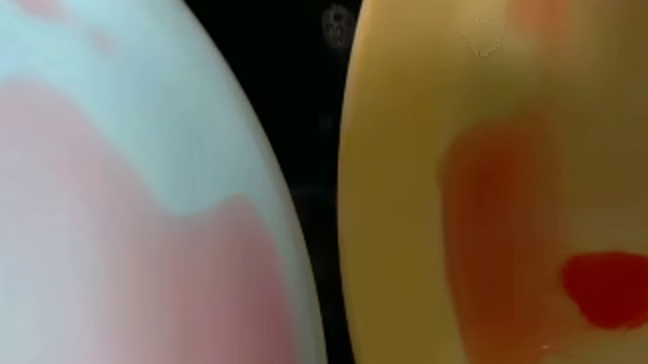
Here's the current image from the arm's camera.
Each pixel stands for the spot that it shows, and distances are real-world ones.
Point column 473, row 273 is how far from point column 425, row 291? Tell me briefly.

Approximately 8mm.

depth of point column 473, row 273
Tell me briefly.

Maybe 94mm.

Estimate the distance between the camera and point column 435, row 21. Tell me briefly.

Close to 87mm.

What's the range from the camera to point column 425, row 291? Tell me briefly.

91mm.

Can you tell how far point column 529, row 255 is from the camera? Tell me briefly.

92mm from the camera.

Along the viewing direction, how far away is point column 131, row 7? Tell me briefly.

Around 113mm.

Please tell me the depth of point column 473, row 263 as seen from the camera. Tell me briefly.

The camera is 94mm from point column 473, row 263.

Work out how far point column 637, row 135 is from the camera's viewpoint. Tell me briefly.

Its depth is about 89mm.

